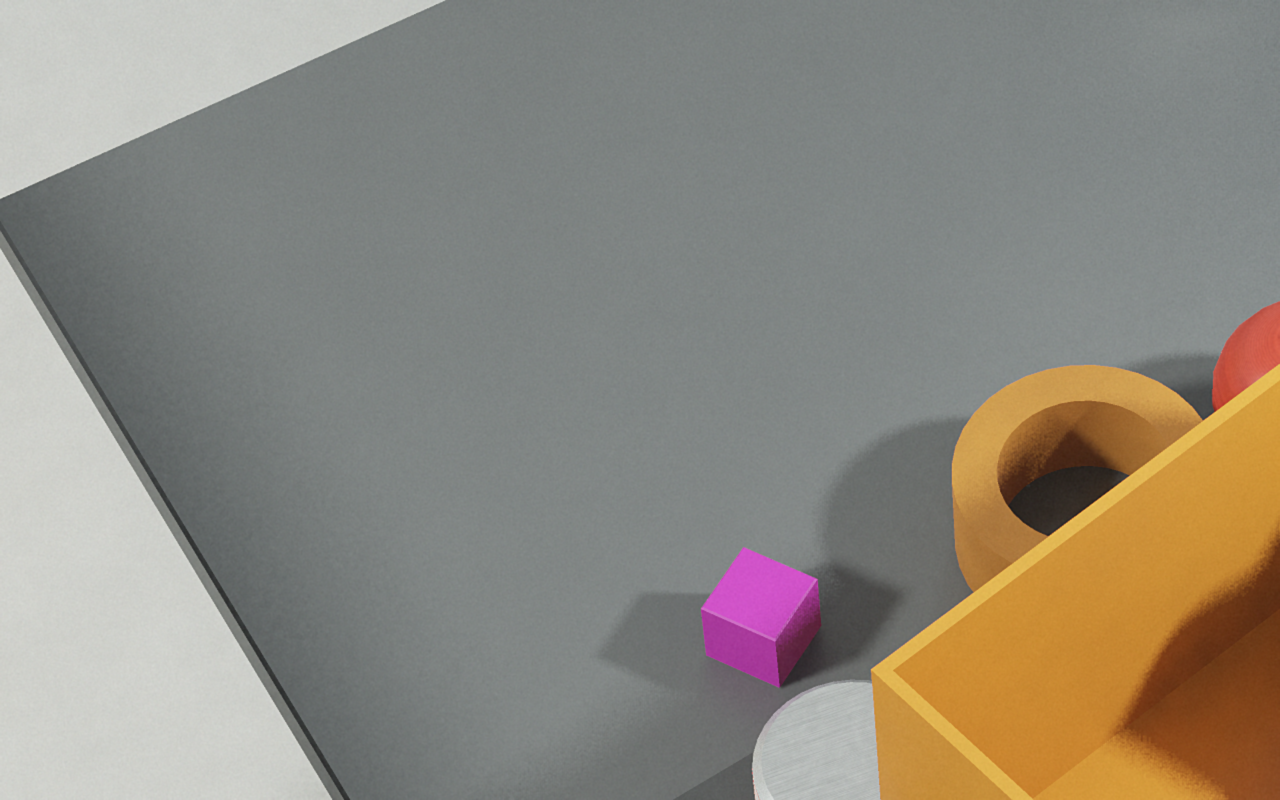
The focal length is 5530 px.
spatial distance pixel <1261, 554> to the block near <761, 617>	0.21 metres
camera depth of the block near <761, 617>	2.36 metres
pixel <994, 523> distance to camera	2.37 metres
depth of pixel <1049, 370>	2.41 metres
